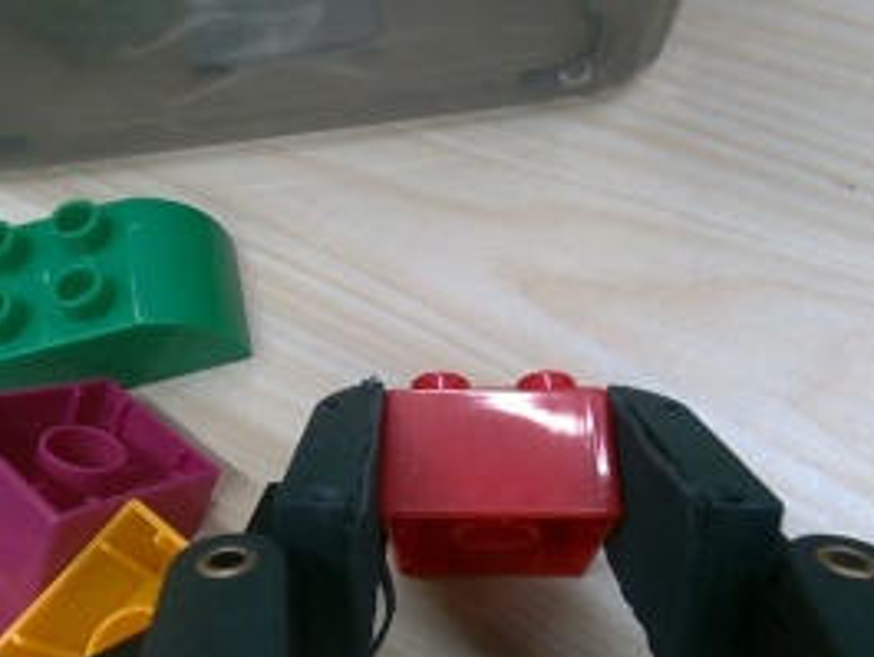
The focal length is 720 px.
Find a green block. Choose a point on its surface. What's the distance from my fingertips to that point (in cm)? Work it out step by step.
Where the fingertips would meet: at (490, 437), depth ≈ 11.2 cm
Green block: at (103, 288), depth ≈ 12.7 cm
Forward = object depth - fingertip depth = 12.7 - 11.2 = 1.5 cm
Right of the fingertips ≈ -6.8 cm
Down from the fingertips ≈ -2.6 cm
Straight-line distance = √(forward² + right² + down²) = √(1.5² + (-6.8)² + (-2.6)²) = 7.4 cm
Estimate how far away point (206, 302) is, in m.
0.137
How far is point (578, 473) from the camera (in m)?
0.087
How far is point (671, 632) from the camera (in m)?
0.076
